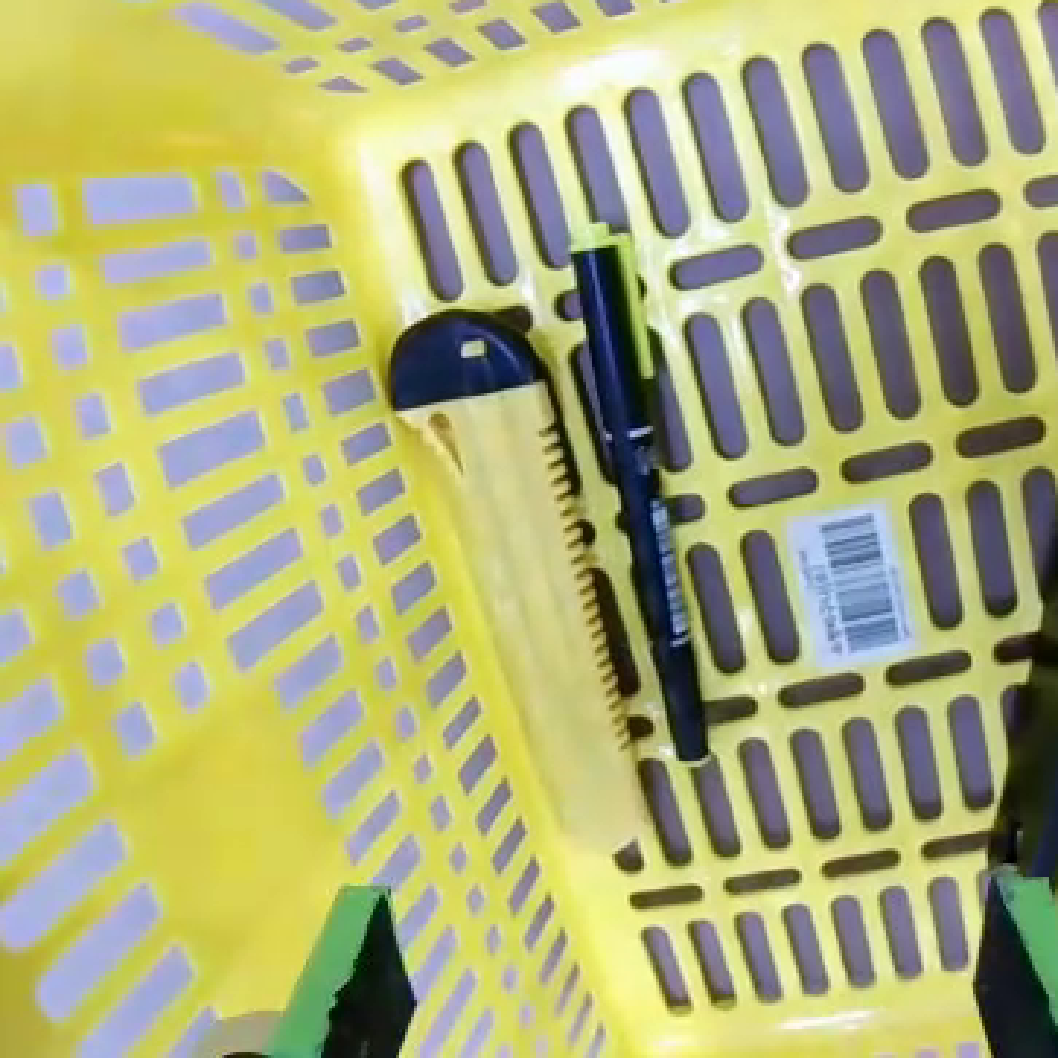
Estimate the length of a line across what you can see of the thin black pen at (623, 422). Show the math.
Real size: about 12.9 cm
Edges: (594, 235), (676, 756)
Size in pixels = sqrt((676 - 594)^2 + (756 - 235)^2) = 527 px
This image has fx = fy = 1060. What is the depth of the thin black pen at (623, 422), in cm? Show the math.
Depth = focal length * real size / size in pixels = 1060 * 12.9 / 527 = 25.9 cm
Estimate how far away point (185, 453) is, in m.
0.170
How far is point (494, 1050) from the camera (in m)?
0.229
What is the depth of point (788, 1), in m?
0.209
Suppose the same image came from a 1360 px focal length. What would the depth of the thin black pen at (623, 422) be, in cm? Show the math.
Depth = focal length * real size / size in pixels = 1360 * 12.9 / 527 = 33.3 cm
